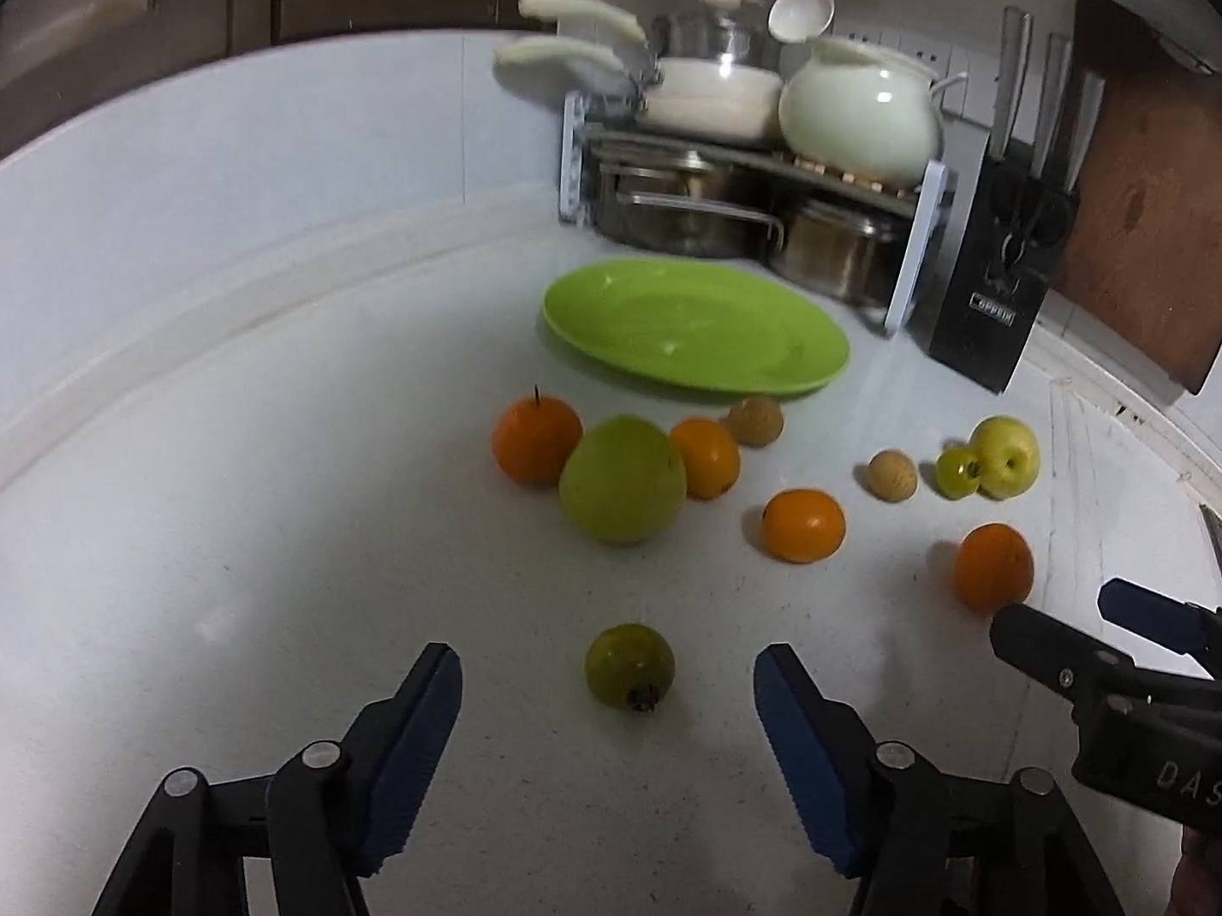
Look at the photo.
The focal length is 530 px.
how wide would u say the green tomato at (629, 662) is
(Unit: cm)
2.8

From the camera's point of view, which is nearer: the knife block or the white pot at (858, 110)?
white pot

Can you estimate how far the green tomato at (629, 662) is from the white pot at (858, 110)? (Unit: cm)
43.9

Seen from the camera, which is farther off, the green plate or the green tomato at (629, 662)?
green plate

